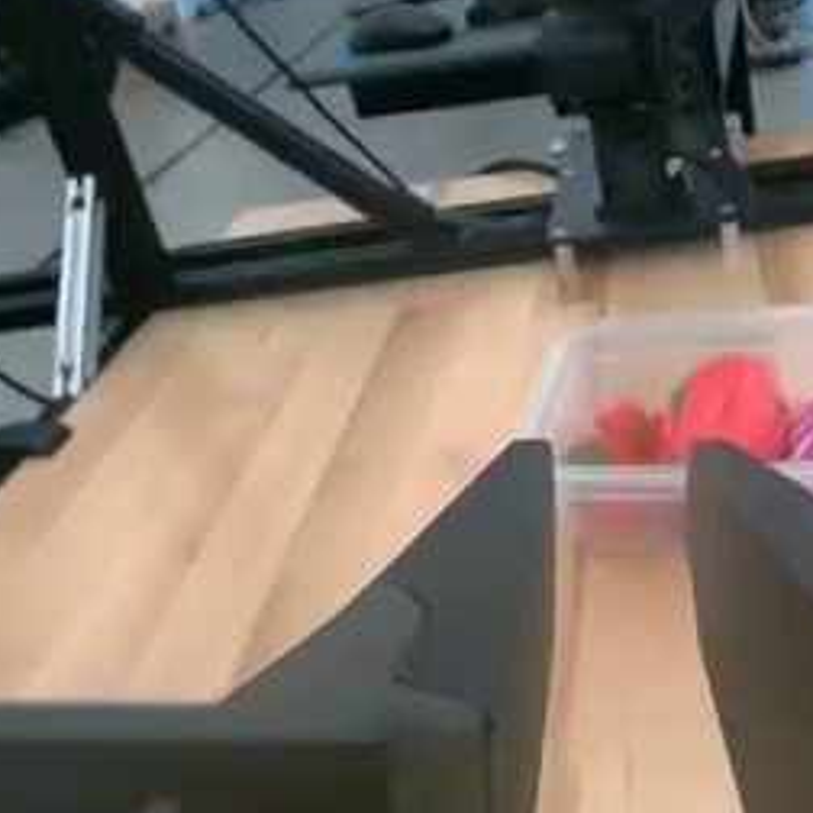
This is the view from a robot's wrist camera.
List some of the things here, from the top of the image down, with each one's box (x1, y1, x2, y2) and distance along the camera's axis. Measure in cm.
- red toy vegetable: [661, 355, 787, 461]; 41.6 cm
- red toy vegetable: [590, 400, 665, 465]; 46.5 cm

